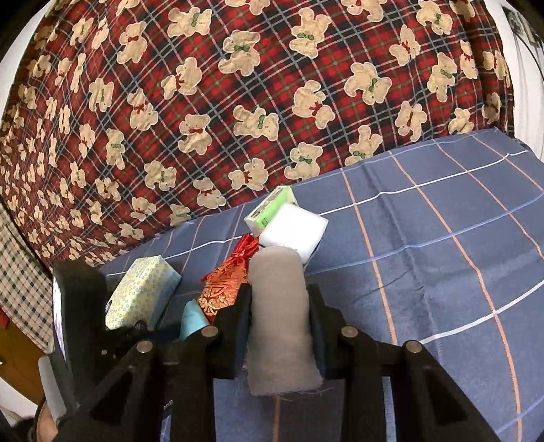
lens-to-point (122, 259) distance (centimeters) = 50.7
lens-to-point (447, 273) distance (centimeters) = 13.6
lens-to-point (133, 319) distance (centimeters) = 21.9
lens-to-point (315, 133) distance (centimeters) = 32.4
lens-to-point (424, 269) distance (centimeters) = 15.2
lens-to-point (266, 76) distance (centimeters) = 27.0
